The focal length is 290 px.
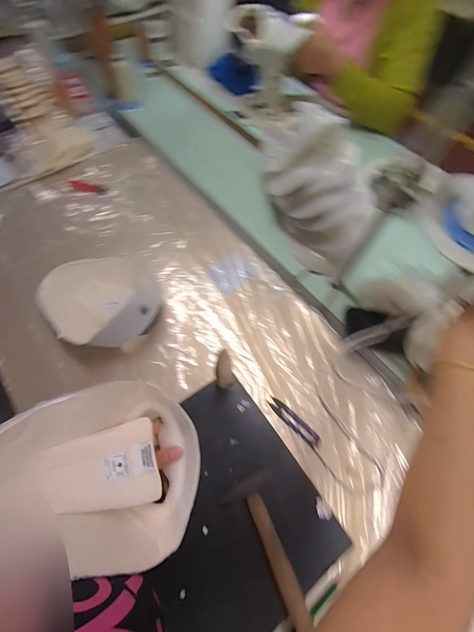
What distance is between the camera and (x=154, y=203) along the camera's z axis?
69.1cm

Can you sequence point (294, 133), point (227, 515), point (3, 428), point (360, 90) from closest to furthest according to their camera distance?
point (3, 428) < point (227, 515) < point (294, 133) < point (360, 90)

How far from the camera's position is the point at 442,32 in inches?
26.32

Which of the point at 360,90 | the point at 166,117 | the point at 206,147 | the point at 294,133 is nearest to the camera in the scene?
the point at 294,133

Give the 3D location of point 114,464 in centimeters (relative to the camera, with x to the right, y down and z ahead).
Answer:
(-13.7, 16.6, 32.8)

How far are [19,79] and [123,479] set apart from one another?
1126 millimetres

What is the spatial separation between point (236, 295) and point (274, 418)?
24.2 cm

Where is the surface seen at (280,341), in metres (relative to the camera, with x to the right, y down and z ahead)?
(0.082, 0.048, 0.551)

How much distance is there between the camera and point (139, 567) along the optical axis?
0.942 ft

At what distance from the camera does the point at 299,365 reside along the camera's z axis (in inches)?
20.92

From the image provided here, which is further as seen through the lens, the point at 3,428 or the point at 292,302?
the point at 292,302

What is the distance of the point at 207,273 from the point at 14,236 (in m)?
0.44

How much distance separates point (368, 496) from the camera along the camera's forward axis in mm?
438

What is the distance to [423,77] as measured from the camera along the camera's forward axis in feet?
2.46

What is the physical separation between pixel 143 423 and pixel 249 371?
21.1cm

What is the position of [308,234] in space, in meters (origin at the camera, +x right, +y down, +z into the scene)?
(0.141, -0.160, 0.576)

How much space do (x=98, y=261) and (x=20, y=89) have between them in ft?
2.25

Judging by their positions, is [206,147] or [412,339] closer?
[412,339]

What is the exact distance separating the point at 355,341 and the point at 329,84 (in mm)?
794

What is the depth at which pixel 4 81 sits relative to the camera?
2.892 feet

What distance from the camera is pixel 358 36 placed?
2.519 ft

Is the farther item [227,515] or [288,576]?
[227,515]

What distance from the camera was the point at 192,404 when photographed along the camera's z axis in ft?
1.60
